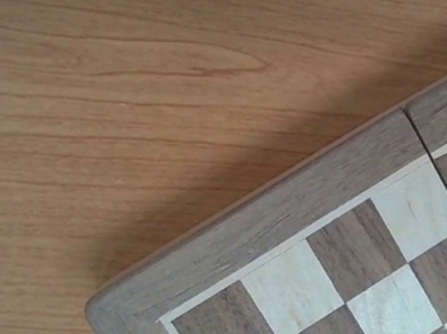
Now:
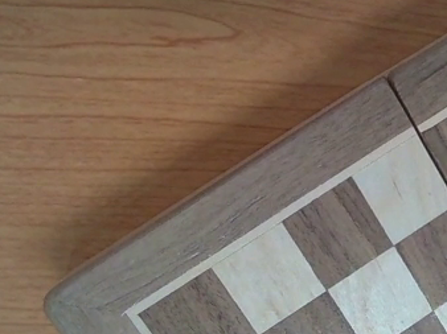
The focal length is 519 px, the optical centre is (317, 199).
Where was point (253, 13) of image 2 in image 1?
[281, 48]
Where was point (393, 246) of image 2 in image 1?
[407, 263]
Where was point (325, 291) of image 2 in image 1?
[344, 304]
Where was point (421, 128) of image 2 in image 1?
[434, 155]
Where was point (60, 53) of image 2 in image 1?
[106, 80]
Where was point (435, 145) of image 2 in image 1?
out of view
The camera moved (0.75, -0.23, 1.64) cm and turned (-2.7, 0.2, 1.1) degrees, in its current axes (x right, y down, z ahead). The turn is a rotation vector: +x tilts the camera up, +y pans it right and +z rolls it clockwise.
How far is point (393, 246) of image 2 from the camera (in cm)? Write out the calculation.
Match in image 1: (407, 263)
Lens distortion: small
Corrected for the turn = (407, 263) rotated by (2.7, -0.2, -1.1) degrees = (406, 237)
Parallax in x = 406 - 393 = 13 px
Pixels from centre = 406 - 317 = 89 px
Depth = (focal length * move right - pixels from centre * move ahead) / parallax = (519 * 0.75 - 89 * 1.64) / 13 = (389.25 - 145.96) / 13 = 243.29 / 13 = 18.7 cm
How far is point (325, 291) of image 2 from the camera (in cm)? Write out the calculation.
Match in image 1: (344, 304)
Lens distortion: small
Corrected for the turn = (344, 304) rotated by (2.7, -0.2, -1.1) degrees = (344, 278)
Parallax in x = 344 - 325 = 19 px
Pixels from centre = 344 - 317 = 27 px
Depth = (focal length * move right - pixels from centre * move ahead) / parallax = (519 * 0.75 - 27 * 1.64) / 19 = (389.25 - 44.28) / 19 = 344.97 / 19 = 18.2 cm
